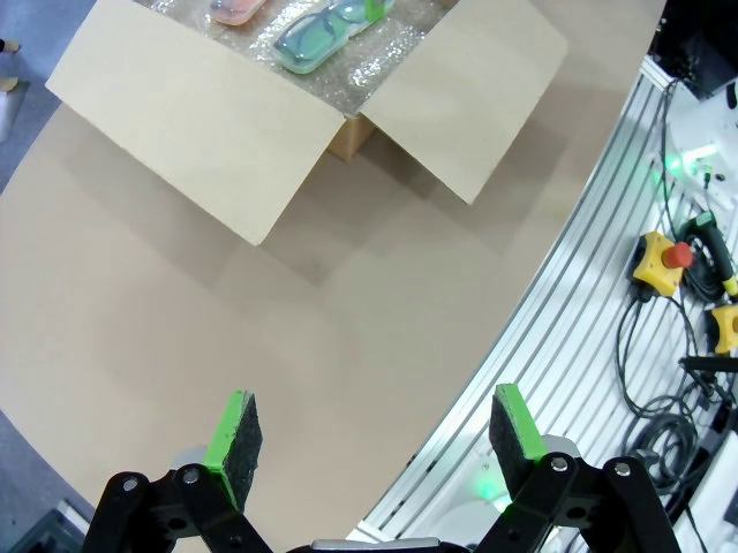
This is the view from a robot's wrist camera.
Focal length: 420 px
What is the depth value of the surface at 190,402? About 0.378m
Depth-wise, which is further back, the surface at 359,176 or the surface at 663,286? The surface at 663,286
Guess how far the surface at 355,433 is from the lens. About 0.388m
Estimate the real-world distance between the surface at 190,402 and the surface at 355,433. About 0.166m
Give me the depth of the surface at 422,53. About 0.315m
